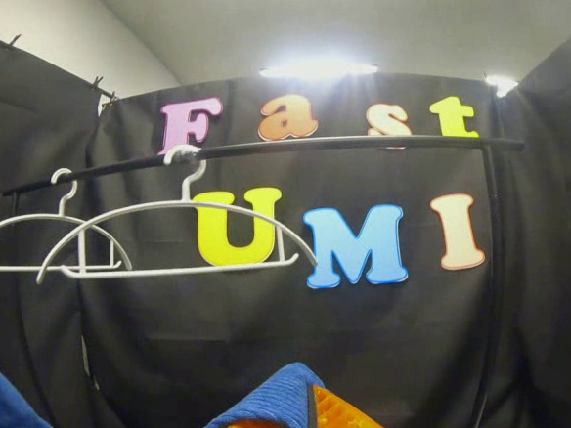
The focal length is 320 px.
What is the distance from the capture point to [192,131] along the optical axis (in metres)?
1.112

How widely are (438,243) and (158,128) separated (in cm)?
114.1

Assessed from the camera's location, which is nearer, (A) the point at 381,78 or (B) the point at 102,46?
(A) the point at 381,78

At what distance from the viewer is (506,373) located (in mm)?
727

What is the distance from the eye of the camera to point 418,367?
83.9 cm

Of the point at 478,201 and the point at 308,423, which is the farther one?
the point at 478,201

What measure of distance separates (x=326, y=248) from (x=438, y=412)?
0.774 meters

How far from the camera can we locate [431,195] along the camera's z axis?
3.312ft

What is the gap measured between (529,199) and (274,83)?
1077 mm

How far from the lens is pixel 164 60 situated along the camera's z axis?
2425 millimetres

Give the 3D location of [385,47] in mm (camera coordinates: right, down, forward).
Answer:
(841, -1694, 2295)

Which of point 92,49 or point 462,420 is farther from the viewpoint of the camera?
point 92,49

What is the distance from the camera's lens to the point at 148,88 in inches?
88.95

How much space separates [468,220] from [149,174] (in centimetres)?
115.9

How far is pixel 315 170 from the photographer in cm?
106.0

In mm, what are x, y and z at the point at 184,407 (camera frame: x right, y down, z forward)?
(-352, 718, 814)

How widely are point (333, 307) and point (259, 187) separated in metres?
0.509

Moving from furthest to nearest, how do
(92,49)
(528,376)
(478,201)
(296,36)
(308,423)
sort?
(296,36), (92,49), (478,201), (528,376), (308,423)

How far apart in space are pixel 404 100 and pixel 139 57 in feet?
7.319

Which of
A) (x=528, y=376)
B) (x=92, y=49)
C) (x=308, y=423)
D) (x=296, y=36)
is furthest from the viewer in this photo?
(x=296, y=36)

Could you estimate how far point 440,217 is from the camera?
98.3 centimetres

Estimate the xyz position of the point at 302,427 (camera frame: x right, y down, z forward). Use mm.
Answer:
(5, 91, 92)

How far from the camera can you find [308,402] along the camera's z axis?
0.115 m
